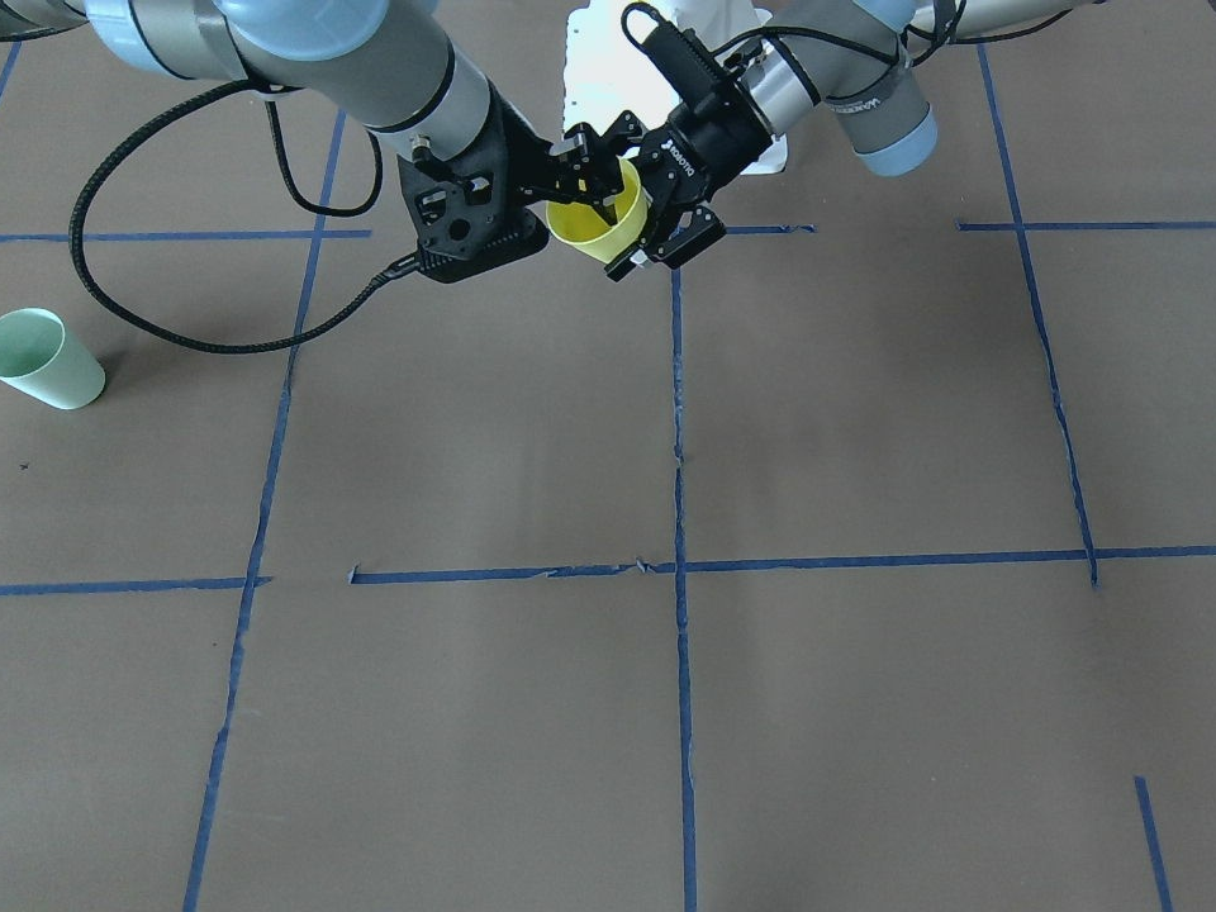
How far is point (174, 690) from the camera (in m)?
0.77
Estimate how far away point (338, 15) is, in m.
0.43
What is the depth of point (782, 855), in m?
0.73
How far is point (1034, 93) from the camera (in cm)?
111.8
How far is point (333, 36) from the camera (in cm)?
44.1
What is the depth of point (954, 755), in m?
0.78
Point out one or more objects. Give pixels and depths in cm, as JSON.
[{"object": "green plastic cup", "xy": [32, 347], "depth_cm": 85.0}]
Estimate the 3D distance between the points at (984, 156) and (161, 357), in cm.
94.5
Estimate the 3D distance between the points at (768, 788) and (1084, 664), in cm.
31.7
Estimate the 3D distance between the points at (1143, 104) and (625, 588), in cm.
89.6
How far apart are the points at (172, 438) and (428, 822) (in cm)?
46.1
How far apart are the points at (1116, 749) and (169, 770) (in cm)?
82.2
